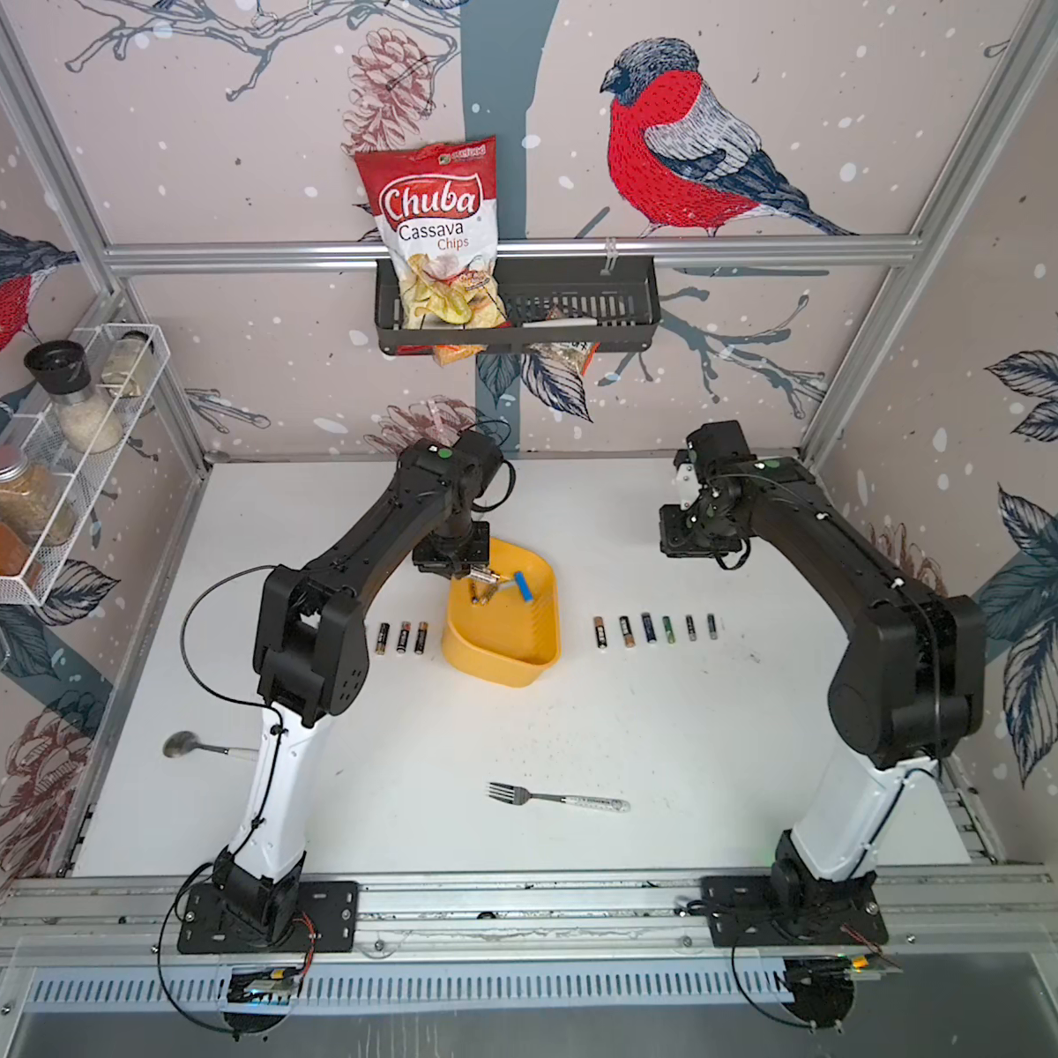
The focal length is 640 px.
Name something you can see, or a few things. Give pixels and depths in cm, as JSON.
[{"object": "red cassava chips bag", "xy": [444, 250], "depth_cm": 86.0}]
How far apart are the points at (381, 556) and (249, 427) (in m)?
0.740
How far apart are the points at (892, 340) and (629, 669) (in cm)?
68.7
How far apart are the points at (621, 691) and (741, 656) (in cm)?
19.7
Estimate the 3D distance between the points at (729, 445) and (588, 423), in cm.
51.6
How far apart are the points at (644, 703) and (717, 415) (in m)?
0.603
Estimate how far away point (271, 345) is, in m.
1.100
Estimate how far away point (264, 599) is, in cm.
57.6
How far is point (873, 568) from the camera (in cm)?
54.4
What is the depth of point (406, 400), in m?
1.202
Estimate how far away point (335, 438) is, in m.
1.251
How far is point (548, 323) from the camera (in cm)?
90.1
